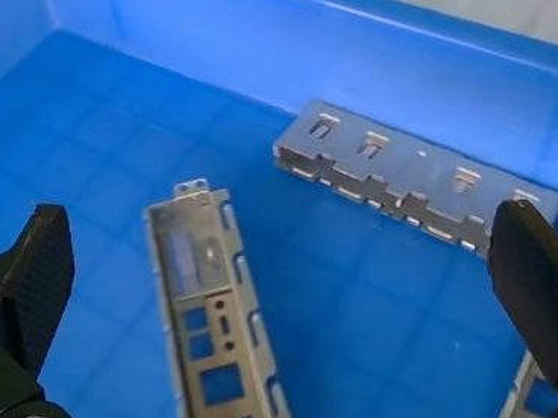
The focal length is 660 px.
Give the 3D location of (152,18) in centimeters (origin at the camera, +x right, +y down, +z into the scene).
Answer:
(-6.6, -9.8, 33.4)

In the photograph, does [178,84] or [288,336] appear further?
[178,84]

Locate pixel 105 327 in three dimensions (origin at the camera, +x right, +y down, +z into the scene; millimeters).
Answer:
(-71, 48, 265)

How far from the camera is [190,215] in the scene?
0.27 meters

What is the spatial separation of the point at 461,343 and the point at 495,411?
0.087 ft

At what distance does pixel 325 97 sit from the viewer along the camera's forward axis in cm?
30.6

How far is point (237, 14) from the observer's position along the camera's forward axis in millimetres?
300

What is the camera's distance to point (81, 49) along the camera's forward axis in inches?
14.49

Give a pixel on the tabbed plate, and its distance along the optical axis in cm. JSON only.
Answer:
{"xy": [417, 187], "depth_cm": 27.0}

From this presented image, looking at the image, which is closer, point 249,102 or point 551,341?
point 551,341

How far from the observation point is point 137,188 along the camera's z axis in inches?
12.03

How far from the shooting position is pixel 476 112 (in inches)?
10.43

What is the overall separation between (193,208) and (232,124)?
0.07m

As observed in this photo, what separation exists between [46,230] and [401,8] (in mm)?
177

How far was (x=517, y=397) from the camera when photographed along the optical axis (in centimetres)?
22.9

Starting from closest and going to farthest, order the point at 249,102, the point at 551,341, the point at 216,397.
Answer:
the point at 551,341 < the point at 216,397 < the point at 249,102

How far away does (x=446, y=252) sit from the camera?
0.27 m

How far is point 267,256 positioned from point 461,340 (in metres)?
0.08
